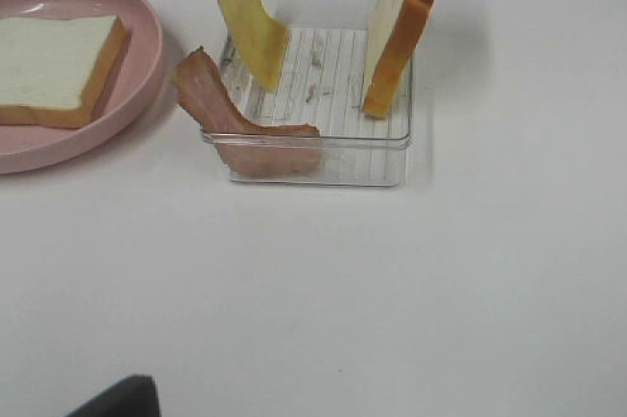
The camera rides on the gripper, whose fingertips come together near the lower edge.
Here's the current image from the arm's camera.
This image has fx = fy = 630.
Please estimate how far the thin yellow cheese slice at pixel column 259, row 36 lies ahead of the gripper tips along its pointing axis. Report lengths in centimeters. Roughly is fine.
around 40 centimeters
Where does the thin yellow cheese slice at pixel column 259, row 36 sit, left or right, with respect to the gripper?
left
